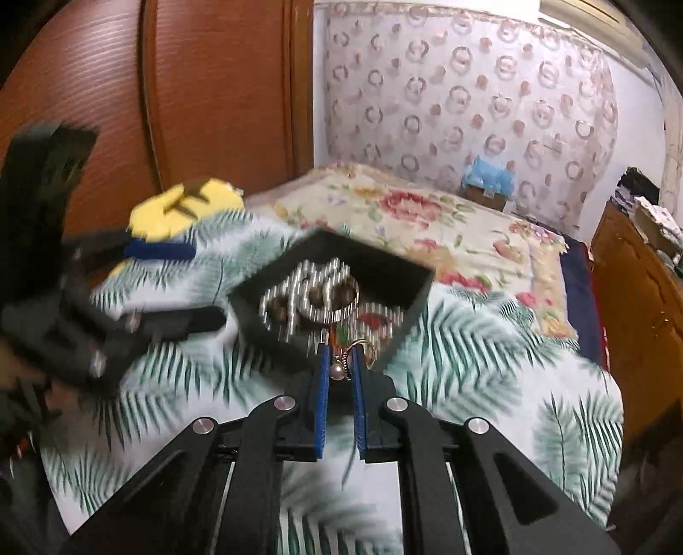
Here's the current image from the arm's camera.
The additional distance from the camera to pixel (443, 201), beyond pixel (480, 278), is 40 centimetres.
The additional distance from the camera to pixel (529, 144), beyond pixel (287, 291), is 103 centimetres.
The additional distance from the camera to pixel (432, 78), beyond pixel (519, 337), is 111 centimetres.
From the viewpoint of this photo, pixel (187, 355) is 22 centimetres away.
